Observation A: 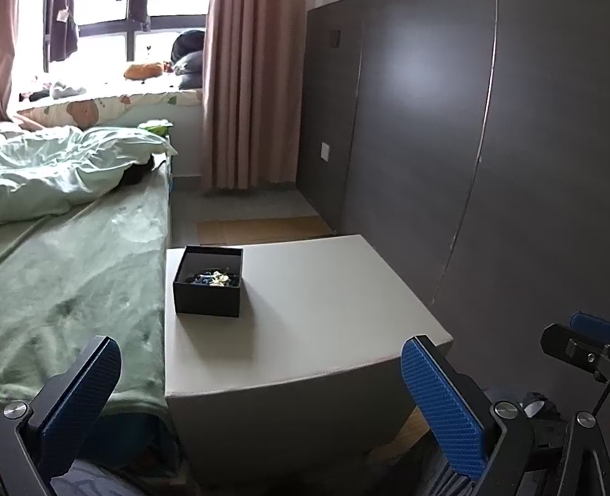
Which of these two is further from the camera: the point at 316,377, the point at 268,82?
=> point at 268,82
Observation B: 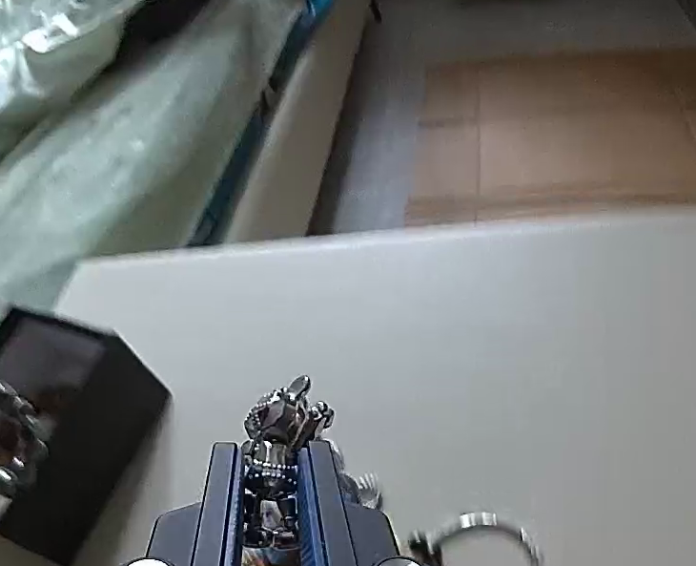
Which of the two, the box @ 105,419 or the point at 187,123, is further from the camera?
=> point at 187,123
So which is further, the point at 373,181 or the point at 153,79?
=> point at 373,181
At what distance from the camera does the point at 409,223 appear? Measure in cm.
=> 97.1
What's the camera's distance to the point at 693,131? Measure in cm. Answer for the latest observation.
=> 90.3
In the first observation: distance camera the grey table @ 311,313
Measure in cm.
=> 52.8
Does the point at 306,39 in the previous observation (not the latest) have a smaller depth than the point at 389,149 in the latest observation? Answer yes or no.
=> no
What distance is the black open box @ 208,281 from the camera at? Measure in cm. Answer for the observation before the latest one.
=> 51.2
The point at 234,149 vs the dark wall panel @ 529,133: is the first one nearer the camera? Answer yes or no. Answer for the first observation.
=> no
